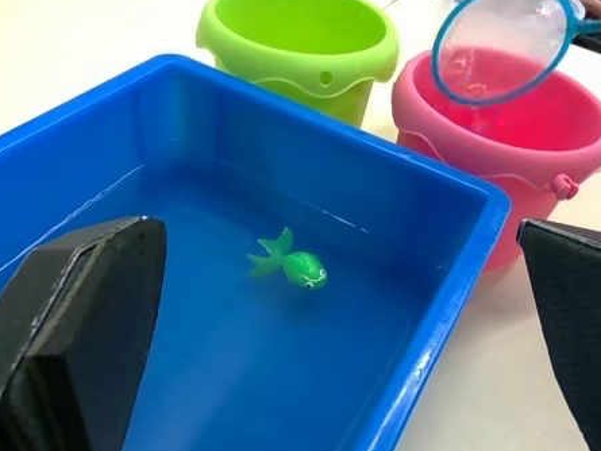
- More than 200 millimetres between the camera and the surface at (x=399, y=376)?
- No.
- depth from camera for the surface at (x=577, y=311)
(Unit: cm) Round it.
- About 8 centimetres.
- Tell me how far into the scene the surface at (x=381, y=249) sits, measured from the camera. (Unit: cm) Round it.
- About 28 centimetres.
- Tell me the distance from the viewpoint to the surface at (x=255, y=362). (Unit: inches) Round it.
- About 9 inches.
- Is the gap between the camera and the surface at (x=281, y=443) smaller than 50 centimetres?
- Yes.
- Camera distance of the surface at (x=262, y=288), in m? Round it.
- About 0.27 metres.
